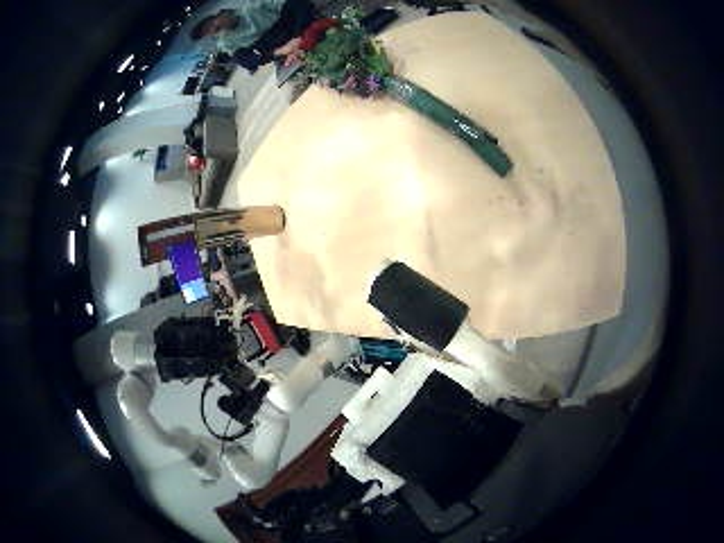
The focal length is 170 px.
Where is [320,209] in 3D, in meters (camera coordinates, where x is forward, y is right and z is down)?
(0.448, -0.099, -0.159)

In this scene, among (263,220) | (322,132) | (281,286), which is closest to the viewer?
(322,132)

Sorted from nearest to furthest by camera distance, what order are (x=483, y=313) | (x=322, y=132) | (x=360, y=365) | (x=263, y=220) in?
(x=483, y=313), (x=322, y=132), (x=263, y=220), (x=360, y=365)

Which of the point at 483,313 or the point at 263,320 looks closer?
the point at 483,313

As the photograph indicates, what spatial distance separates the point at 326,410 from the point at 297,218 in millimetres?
1972

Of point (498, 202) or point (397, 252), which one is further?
point (397, 252)

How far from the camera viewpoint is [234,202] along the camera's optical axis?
2466 mm

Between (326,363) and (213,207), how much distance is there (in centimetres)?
451.7

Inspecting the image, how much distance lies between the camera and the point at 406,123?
10.41 inches

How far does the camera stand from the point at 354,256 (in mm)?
427

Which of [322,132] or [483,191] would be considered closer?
[483,191]

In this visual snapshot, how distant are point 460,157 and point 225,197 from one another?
392.2 cm

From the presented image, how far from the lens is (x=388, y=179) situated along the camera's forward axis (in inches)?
12.73

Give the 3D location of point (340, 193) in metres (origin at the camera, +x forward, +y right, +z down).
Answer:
(0.398, -0.039, -0.181)

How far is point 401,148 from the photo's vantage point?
28.7 centimetres

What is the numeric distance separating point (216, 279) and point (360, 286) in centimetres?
184.5

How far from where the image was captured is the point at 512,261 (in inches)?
9.07

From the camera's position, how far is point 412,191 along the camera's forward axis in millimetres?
302

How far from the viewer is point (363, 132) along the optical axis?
31.8 centimetres

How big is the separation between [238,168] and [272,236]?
2.60 m

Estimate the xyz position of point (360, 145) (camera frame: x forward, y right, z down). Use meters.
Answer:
(0.332, 0.010, -0.271)

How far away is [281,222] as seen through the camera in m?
0.54

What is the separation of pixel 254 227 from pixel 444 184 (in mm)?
508
